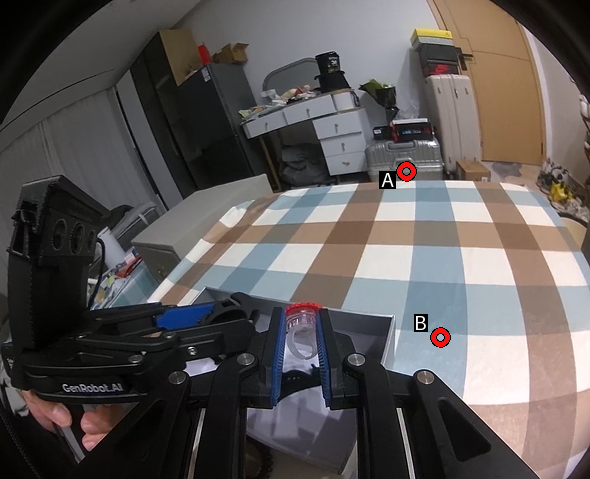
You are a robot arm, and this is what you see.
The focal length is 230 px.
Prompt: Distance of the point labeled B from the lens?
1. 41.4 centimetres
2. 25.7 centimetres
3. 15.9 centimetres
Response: 3

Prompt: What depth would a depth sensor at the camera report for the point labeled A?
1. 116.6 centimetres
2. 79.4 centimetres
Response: 1

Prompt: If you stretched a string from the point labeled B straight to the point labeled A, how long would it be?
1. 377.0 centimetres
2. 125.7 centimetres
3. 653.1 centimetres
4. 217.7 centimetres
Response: 2

